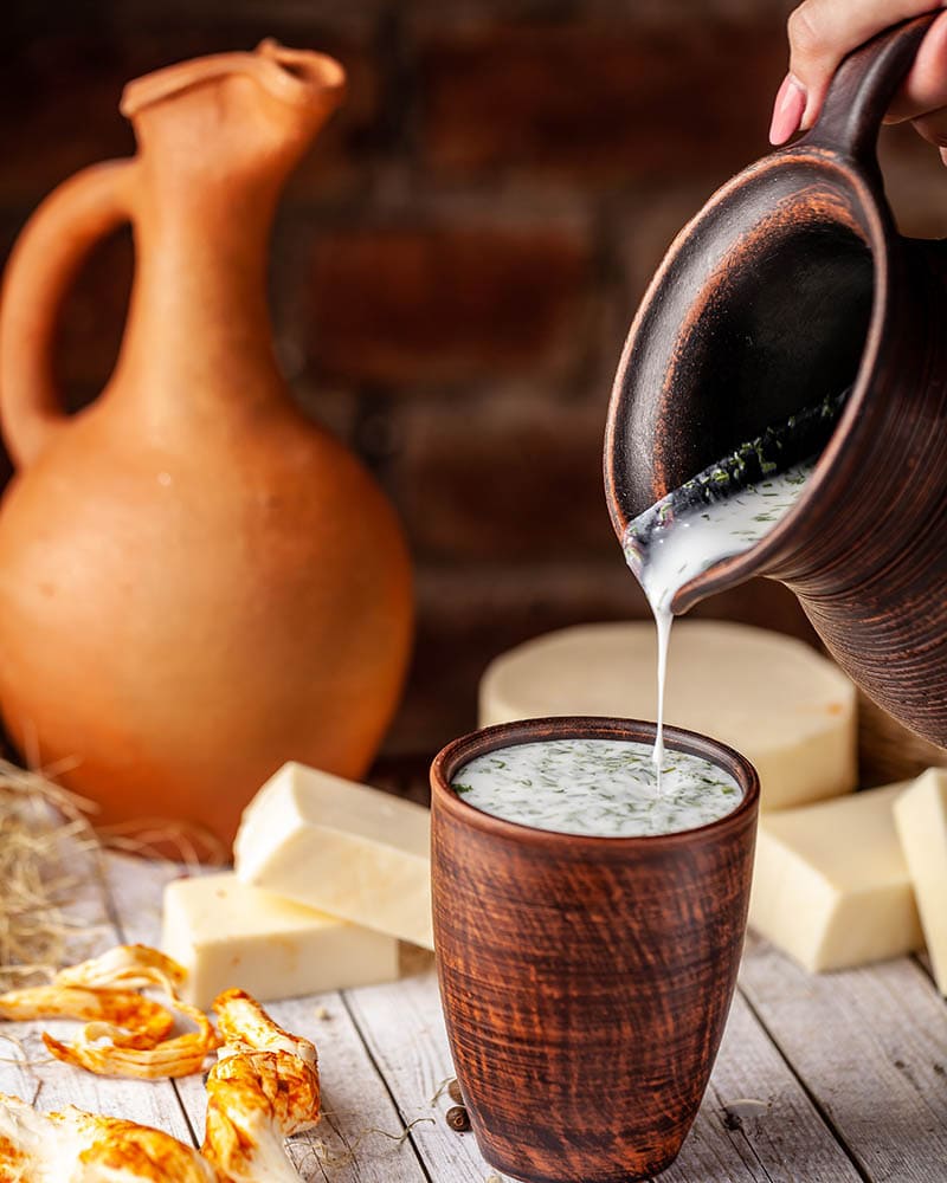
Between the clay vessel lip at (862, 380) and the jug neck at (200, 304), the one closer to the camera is the clay vessel lip.
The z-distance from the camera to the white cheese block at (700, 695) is 91.3 cm.
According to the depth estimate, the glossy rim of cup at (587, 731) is 72.1 cm from the camera.
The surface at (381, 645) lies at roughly 89.7 cm from the camera.
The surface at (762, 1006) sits 79.6 cm from the camera.
